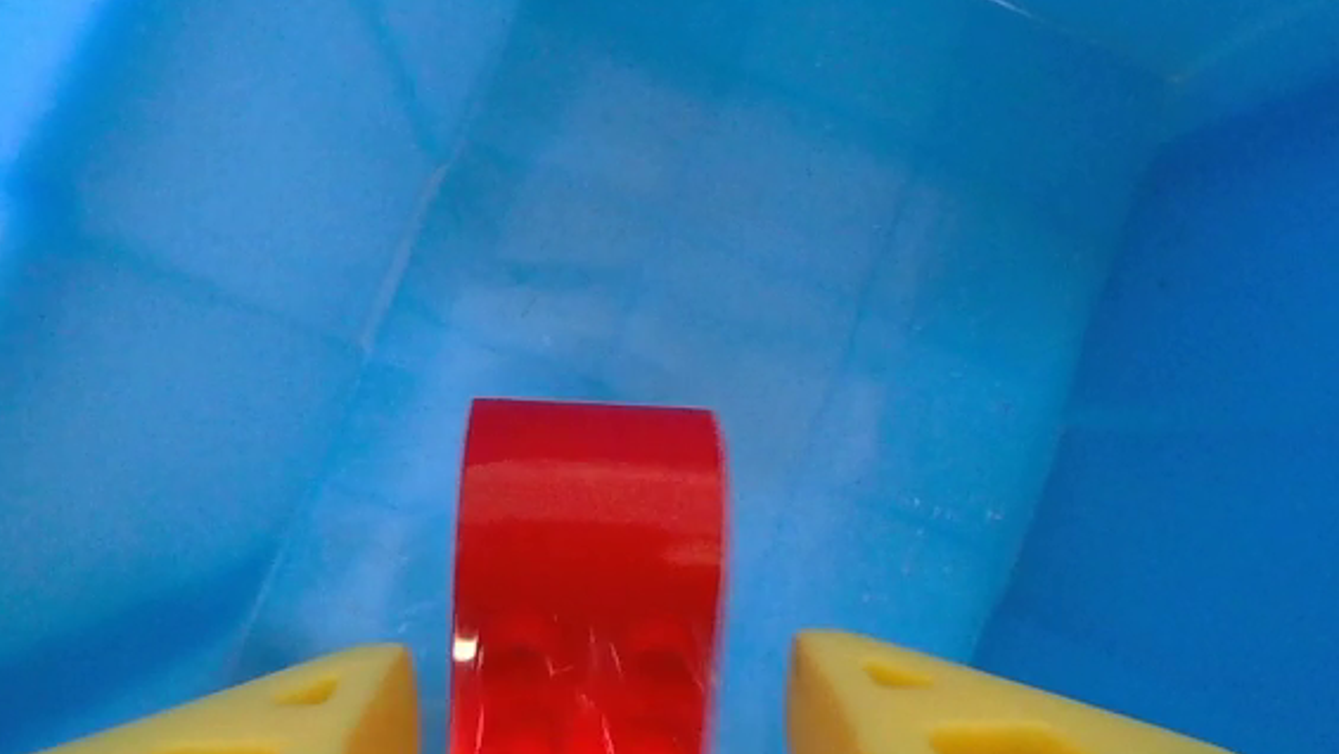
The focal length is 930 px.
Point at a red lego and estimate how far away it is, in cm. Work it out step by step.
Location: (591, 529)
Opposite edges: (453, 615), (715, 628)
Apparent size = sqrt((715 - 453)**2 + (628 - 615)**2) = 262 px
Real size ~ 2.8 cm
Depth = focal length * real size / apparent size = 930 * 2.8 / 262 = 9.9 cm
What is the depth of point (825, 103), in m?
0.179
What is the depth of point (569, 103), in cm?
17.7
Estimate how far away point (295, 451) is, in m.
0.152
